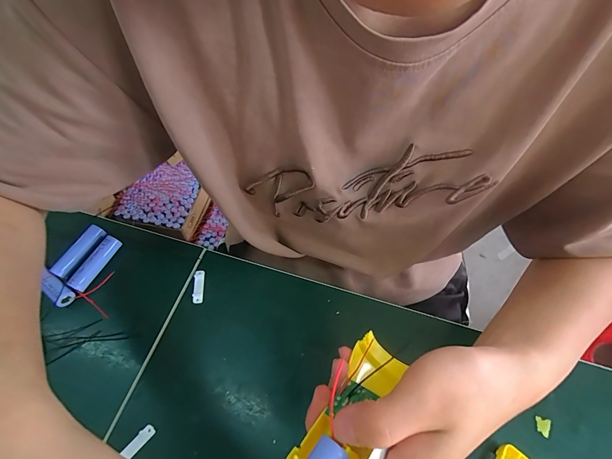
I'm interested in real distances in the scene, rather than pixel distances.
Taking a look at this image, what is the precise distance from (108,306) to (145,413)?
4.70 inches

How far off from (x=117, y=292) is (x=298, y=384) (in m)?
0.220

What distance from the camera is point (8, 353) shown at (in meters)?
0.141

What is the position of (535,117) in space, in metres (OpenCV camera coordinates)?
(0.144, -0.070, 0.198)

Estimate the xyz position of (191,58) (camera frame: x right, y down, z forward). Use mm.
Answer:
(-71, -105, 196)

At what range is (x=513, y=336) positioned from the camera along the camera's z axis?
0.671 ft

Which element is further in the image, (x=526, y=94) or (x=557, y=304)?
(x=557, y=304)

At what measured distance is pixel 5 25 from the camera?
0.171m

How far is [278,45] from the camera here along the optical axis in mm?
185

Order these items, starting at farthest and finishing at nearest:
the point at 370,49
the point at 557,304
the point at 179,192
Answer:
the point at 179,192
the point at 557,304
the point at 370,49

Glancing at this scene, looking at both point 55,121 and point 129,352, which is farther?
point 129,352

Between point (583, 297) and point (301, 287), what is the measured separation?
0.244 meters

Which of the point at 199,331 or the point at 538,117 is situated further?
the point at 199,331

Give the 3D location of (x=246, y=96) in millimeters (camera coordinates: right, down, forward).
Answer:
(-39, -88, 211)

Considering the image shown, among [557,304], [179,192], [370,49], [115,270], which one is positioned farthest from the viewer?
[179,192]

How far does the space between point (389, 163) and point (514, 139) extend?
0.082m

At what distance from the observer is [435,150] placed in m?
0.233

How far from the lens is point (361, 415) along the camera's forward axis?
15.9 centimetres

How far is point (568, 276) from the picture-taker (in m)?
0.263

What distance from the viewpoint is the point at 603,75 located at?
0.607ft

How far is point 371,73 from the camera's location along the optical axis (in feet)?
0.594

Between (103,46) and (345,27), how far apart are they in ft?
0.451

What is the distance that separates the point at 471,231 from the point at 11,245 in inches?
15.38
